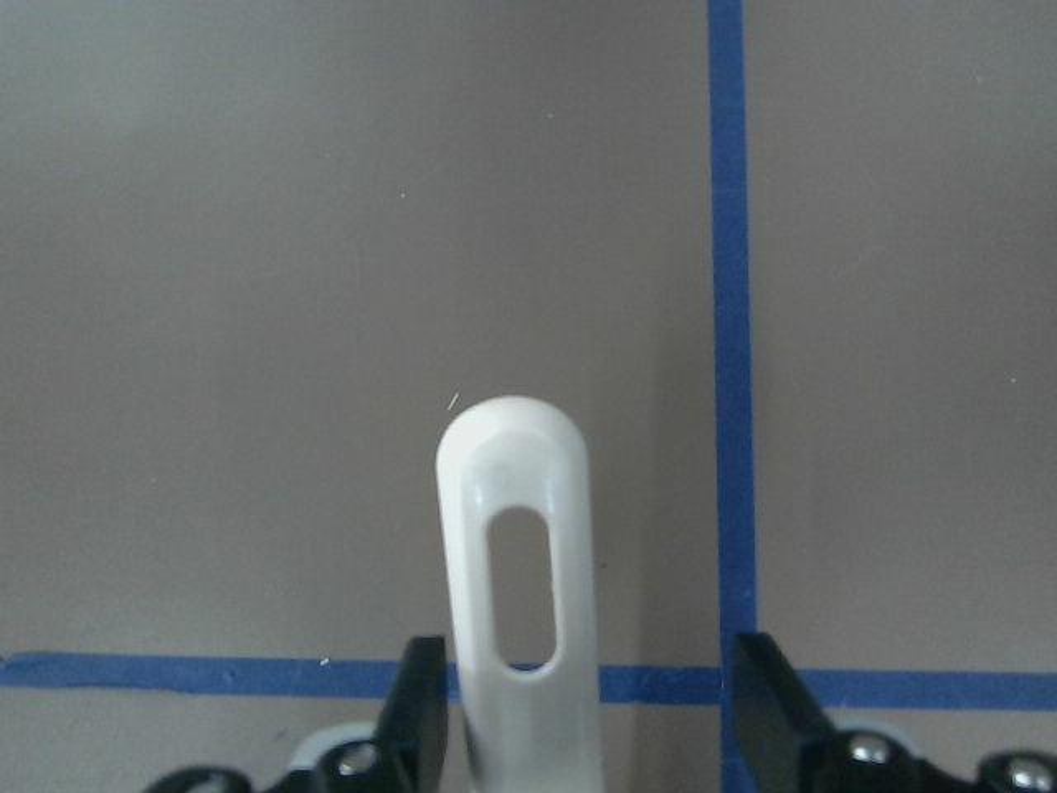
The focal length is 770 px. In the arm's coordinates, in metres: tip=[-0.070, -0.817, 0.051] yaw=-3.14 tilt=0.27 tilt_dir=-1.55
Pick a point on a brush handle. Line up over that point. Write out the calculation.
Brush handle: at (516, 580)
Spot straight below the gripper: (582, 653)
Gap right in the image ≈ -0.017 m
Gap up in the image ≈ 0.017 m
Image right, in the arm's axes = (cos(yaw), sin(yaw)) = (cos(-3.14), sin(-3.14)) = (-1.000, -0.002)
Image up, in the arm's axes = (-sin(yaw), cos(yaw)) = (0.002, -1.000)
Move = gap right × image right + gap up × image up = -0.017 × (-1.000, -0.002) + 0.017 × (0.002, -1.000) = (0.017, -0.017) m
Goal = tip + move = (-0.070, -0.817) + (0.017, -0.017) = (-0.053, -0.834) m
Distance to move = √(0.017² + (-0.017)²) = 0.024 m
Already lined up (within 0.02 m)? 0.024 ≥ 0.02, so no
